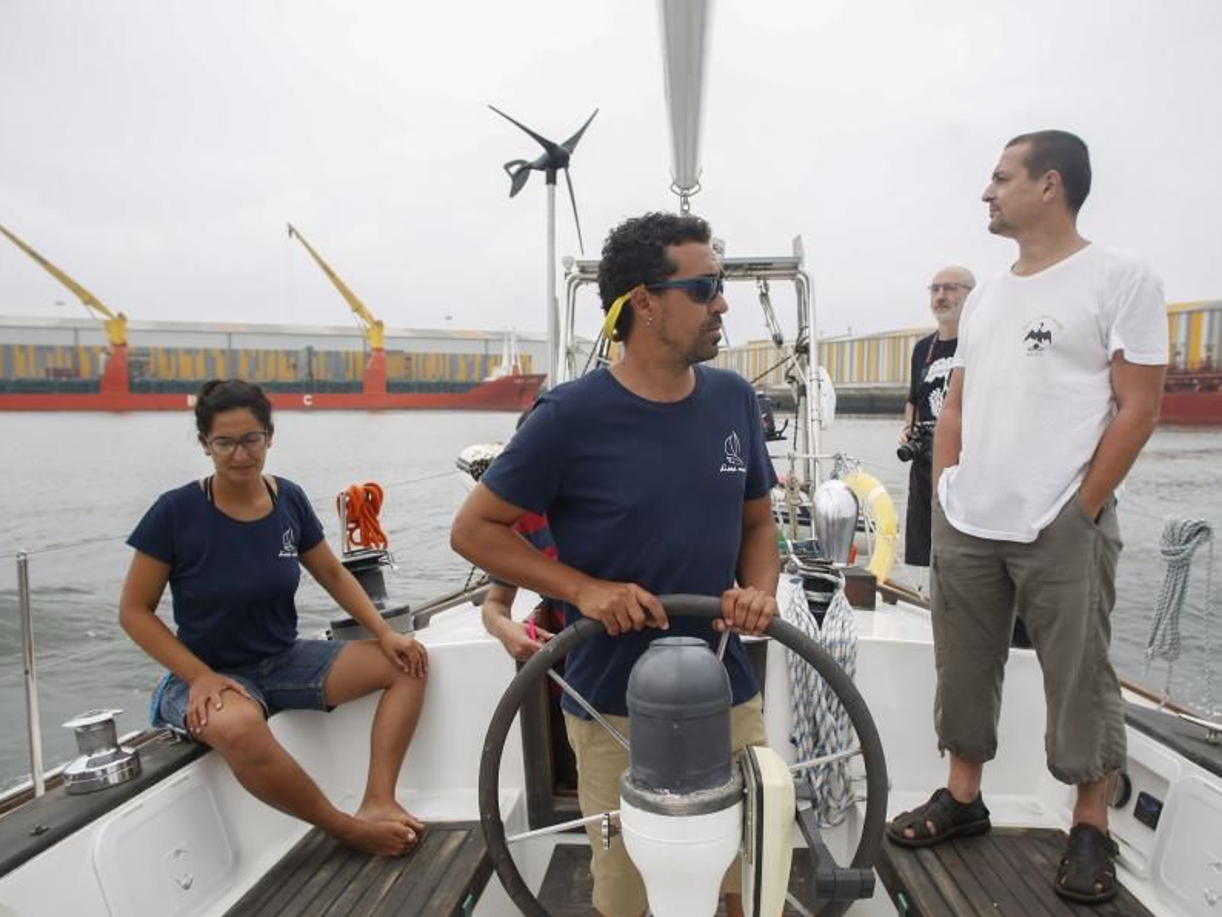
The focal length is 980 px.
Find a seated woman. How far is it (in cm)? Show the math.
Location: (254, 625)
Edges: (194, 408), (370, 851)
Size in the image = √((370 − 194)² + (851 − 408)²) = 477 px
Actual size ≈ 125.9 cm
Distance = focal length × actual size / size in the image = 980 × 125.9 / 477 = 258.7 cm
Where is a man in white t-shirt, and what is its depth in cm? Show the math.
Location: (1042, 500)
Edges: (1055, 888), (1061, 137)
Size in the image = √((1061 − 1055)² + (888 − 137)²) = 751 px
Actual size ≈ 164.7 cm
Distance = focal length × actual size / size in the image = 980 × 164.7 / 751 = 214.9 cm
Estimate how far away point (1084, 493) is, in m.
2.091
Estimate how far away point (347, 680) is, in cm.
278.3
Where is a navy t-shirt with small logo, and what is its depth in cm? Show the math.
Location: (642, 503)
Edges: (624, 713), (636, 396)
Size in the image = √((636 − 624)² + (713 − 396)²) = 317 px
Actual size ≈ 58.4 cm
Distance = focal length × actual size / size in the image = 980 × 58.4 / 317 = 180.5 cm
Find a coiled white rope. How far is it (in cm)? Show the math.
Location: (824, 703)
Edges: (796, 583), (830, 823)
Size in the image = √((830 − 796)² + (823 − 583)²) = 242 px
Actual size ≈ 66.7 cm
Distance = focal length × actual size / size in the image = 980 × 66.7 / 242 = 270.1 cm
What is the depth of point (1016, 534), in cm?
216.7
